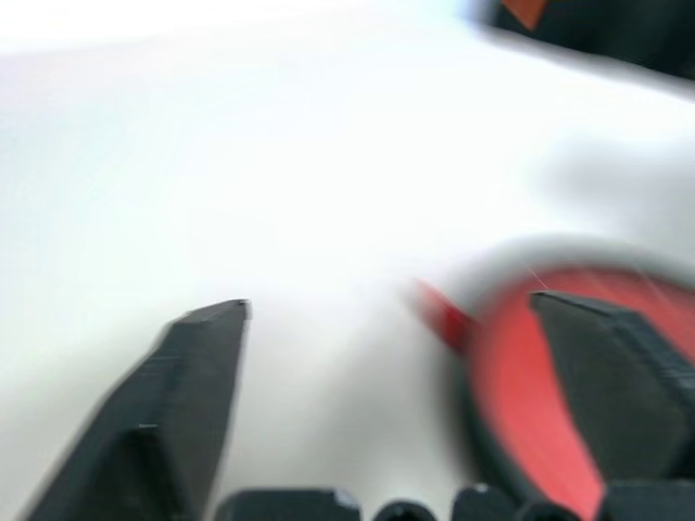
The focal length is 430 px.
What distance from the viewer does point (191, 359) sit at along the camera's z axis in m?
0.07

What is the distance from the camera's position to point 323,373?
18.1 cm

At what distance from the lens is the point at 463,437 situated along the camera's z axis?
0.17 metres

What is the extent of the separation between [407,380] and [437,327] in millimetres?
33

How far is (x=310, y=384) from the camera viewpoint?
6.92 inches

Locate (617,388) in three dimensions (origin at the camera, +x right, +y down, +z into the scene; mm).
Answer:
(46, 22, 72)

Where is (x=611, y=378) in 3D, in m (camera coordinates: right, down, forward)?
(0.047, 0.020, 0.074)

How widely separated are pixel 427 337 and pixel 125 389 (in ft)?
0.50

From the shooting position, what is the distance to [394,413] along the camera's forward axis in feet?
0.56

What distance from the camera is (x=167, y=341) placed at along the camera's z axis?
76 millimetres

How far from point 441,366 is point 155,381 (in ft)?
0.47

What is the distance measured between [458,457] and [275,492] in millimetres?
122

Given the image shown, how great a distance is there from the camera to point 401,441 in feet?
0.54

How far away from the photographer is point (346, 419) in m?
0.17

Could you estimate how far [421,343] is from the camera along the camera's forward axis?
0.20 meters

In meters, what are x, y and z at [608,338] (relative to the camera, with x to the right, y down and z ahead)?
(0.047, 0.013, 0.075)

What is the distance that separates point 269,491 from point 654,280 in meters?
0.24

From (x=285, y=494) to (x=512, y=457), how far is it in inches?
4.57
